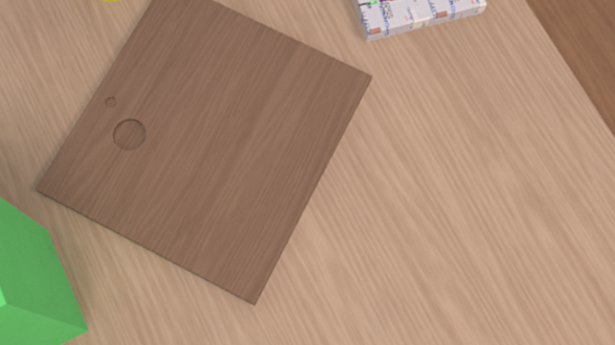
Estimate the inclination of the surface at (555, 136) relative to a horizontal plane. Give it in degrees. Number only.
0

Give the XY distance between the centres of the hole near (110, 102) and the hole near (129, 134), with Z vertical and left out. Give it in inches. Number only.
1.3

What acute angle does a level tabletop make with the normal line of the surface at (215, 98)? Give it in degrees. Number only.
90

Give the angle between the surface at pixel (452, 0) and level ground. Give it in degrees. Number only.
0

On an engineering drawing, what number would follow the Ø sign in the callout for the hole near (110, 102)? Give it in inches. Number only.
0.4

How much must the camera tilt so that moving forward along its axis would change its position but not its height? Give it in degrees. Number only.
76

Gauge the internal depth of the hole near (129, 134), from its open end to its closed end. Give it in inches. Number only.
0.2

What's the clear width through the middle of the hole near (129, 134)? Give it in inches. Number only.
1.1

